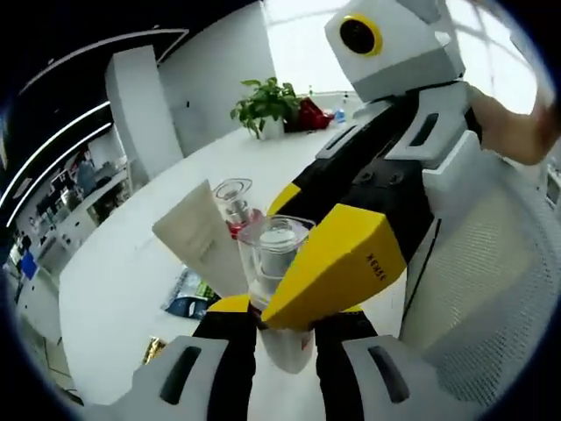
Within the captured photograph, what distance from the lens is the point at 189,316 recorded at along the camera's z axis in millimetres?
228

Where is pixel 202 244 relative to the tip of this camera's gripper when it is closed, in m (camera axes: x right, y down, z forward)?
(-0.061, -0.024, 0.010)

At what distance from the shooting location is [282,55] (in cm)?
173.1

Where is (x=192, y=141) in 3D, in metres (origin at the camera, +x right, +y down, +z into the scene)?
(-1.741, -1.307, 3.046)

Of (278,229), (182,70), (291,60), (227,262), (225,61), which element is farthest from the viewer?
(182,70)

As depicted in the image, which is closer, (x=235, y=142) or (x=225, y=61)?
(x=235, y=142)

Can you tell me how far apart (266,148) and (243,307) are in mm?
789

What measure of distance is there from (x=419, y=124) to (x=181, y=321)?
1.131 feet

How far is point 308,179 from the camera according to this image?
0.094 metres

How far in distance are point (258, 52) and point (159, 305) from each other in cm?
272.0

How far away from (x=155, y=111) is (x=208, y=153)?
2078 millimetres

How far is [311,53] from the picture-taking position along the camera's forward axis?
1.614 metres

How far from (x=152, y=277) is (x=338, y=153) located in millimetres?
412

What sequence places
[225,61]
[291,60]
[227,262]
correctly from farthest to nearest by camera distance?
[225,61]
[291,60]
[227,262]

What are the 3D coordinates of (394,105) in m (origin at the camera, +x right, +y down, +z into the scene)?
(0.065, -0.062, 0.082)

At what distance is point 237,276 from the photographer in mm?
172

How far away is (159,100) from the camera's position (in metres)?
1.962

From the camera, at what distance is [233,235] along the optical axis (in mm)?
173

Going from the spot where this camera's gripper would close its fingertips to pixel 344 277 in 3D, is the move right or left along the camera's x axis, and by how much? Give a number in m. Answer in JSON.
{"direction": "right", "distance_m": 0.018}

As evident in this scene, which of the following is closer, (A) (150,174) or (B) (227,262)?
(B) (227,262)

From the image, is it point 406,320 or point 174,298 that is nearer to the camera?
point 406,320

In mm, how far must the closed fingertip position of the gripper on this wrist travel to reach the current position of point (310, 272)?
84

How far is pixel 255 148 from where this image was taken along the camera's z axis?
0.847 m

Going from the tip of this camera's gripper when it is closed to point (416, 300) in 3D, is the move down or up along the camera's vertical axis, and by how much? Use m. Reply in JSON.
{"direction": "down", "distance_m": 0.070}

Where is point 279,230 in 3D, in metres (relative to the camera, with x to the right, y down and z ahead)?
(-0.002, 0.008, 0.075)

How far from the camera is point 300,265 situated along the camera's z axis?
0.172ft

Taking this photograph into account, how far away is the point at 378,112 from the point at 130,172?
1858mm
